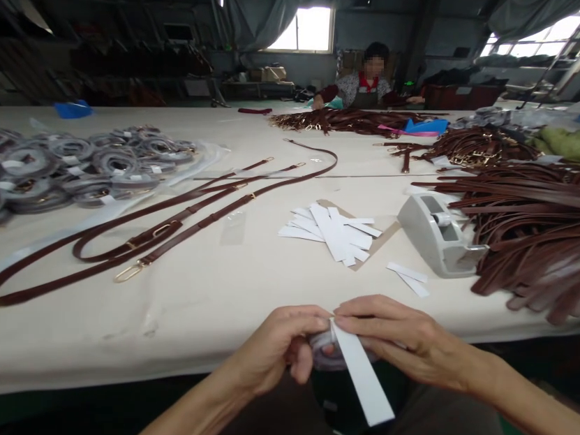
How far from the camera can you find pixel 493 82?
2892mm

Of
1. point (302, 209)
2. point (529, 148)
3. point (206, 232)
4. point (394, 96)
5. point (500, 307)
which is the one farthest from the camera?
point (394, 96)

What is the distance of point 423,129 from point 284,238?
1.120 meters

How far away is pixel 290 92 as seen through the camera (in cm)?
497.1

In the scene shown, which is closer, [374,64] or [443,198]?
[443,198]

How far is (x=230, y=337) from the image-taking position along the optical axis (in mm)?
354

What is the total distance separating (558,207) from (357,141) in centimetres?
77.0

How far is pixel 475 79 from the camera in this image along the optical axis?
9.526 ft

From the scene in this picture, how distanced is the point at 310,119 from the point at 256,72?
16.462 ft

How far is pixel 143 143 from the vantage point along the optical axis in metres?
0.852

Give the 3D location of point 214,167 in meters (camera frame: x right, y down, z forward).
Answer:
(-0.248, -0.224, 0.772)

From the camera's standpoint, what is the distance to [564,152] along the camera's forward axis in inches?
28.90

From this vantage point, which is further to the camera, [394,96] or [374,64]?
[394,96]

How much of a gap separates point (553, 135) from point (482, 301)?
1.103 m

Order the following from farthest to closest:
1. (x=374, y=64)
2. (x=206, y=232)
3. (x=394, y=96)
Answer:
1. (x=394, y=96)
2. (x=374, y=64)
3. (x=206, y=232)

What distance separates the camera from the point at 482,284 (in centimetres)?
35.9

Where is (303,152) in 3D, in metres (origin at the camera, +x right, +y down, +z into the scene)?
(0.060, -0.362, 0.905)

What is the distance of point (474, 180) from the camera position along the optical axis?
587 mm

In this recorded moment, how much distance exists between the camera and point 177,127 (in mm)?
1117

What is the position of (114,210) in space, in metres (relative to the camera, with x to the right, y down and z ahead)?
(-0.413, -0.026, 0.599)

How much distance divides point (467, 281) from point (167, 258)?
556 mm

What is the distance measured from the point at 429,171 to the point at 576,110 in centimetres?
196.3

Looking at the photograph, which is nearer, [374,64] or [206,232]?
[206,232]
